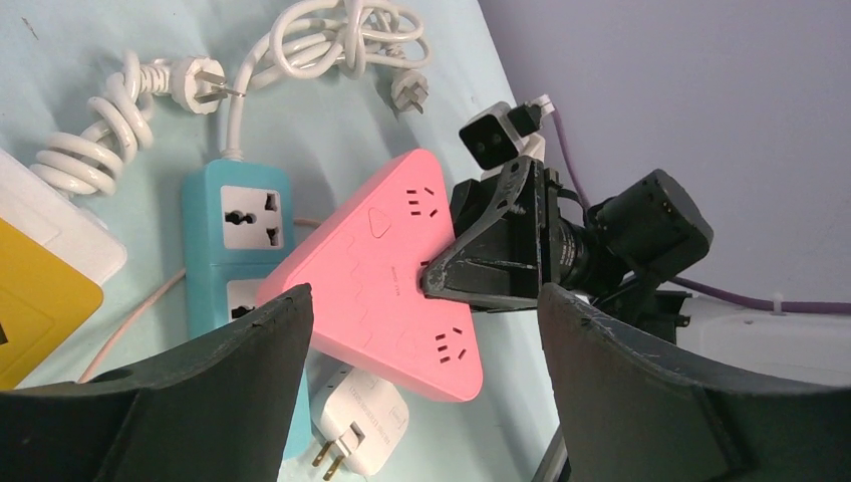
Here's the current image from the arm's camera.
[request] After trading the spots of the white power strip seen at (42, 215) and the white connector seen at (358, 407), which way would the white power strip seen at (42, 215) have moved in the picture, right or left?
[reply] Right.
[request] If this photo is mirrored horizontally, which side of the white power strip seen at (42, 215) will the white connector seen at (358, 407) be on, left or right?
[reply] Left.
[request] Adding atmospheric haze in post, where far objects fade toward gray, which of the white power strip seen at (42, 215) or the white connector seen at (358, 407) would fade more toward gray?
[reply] The white connector.
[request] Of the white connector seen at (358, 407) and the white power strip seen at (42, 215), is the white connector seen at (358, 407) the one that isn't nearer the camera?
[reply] Yes.
